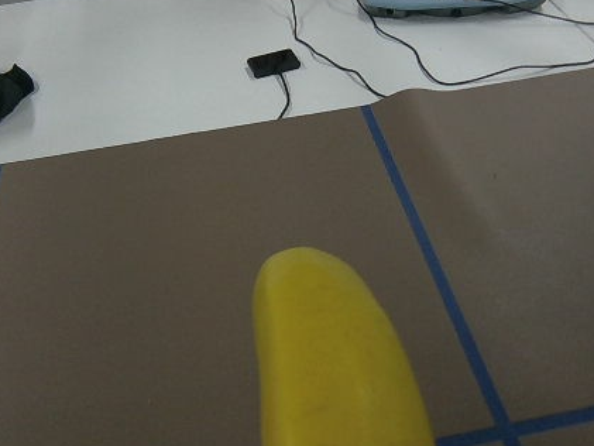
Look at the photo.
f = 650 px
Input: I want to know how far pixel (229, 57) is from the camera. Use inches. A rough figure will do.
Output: approximately 41 inches
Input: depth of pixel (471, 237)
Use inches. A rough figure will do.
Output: approximately 22 inches
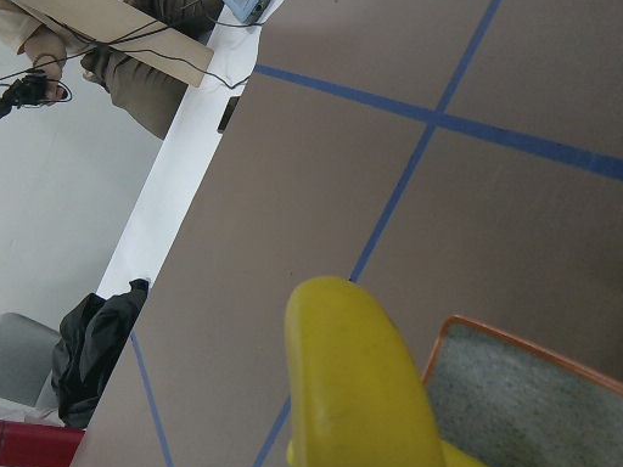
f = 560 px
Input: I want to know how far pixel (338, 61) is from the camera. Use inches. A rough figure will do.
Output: approximately 22 inches
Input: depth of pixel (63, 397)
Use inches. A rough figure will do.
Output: approximately 43 inches
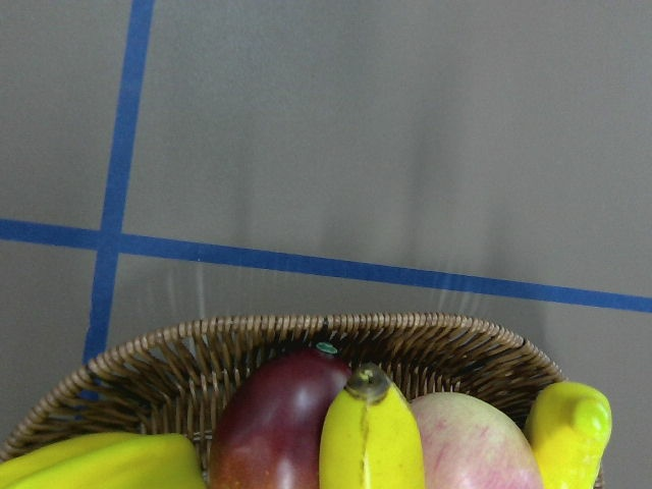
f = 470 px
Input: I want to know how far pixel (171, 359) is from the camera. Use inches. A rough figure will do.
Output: approximately 9 inches
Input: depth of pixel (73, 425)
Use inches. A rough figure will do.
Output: approximately 8 inches
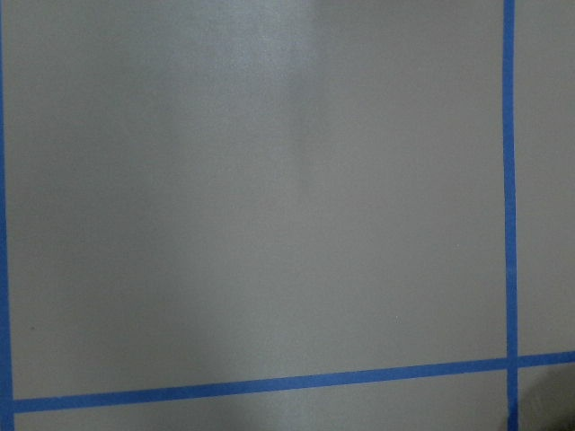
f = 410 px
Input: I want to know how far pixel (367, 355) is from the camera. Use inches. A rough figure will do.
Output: approximately 13 inches
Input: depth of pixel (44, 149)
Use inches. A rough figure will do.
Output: approximately 12 inches
